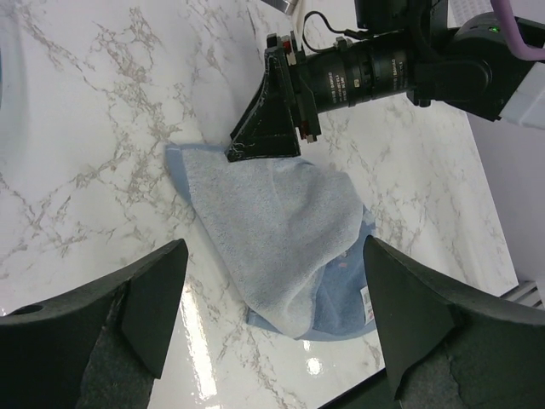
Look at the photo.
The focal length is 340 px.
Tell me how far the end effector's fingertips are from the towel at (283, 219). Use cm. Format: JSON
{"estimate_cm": 25.3}

